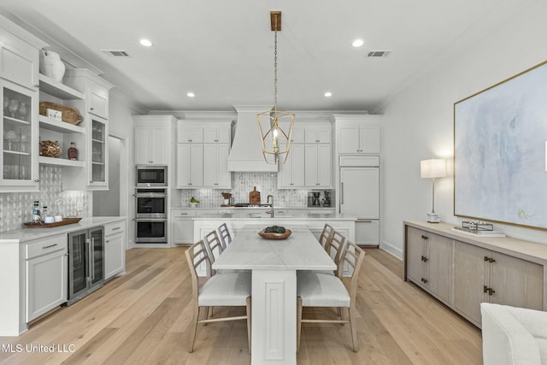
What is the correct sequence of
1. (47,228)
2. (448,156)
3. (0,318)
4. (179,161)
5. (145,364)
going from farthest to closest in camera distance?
(179,161) → (448,156) → (47,228) → (0,318) → (145,364)

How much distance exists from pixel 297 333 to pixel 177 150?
4.96 meters

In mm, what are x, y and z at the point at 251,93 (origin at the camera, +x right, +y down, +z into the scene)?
(-394, -1608, 5207)

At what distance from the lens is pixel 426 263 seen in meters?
3.36

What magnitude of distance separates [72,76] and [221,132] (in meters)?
2.94

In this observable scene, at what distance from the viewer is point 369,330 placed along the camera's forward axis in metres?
2.56

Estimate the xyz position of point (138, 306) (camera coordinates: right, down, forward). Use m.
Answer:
(-1.45, 1.33, 3.08)

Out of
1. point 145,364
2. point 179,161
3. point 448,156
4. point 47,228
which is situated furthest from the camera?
point 179,161

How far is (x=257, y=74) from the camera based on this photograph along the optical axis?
4.31 meters

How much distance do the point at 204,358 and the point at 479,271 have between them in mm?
2404

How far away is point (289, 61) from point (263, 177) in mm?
3158

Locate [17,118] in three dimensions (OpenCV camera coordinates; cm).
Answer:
(-245, -61, 275)

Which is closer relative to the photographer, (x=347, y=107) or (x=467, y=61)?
(x=467, y=61)

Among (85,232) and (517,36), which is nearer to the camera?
(517,36)

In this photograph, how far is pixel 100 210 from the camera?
231 inches

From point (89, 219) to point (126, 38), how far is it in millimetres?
2397

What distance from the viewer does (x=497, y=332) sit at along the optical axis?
1.23m

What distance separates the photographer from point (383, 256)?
5160mm

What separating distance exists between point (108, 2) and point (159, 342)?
119 inches

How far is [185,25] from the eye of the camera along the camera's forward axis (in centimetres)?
298

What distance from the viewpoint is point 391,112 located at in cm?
551

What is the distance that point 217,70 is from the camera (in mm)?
4176

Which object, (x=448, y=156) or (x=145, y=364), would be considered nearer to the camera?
(x=145, y=364)
